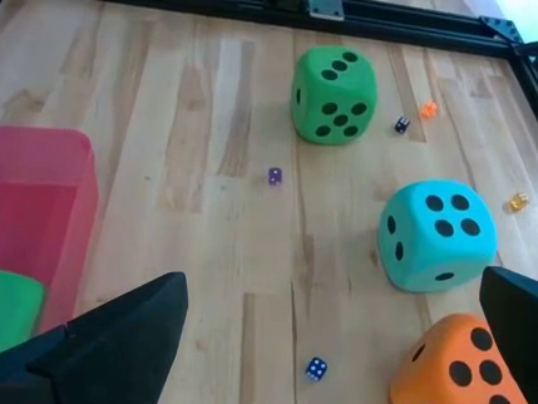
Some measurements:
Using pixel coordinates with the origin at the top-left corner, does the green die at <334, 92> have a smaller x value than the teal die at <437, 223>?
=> Yes
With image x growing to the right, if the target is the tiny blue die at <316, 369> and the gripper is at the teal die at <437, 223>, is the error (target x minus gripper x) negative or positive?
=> Negative
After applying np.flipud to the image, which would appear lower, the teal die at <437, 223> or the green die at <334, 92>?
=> The green die
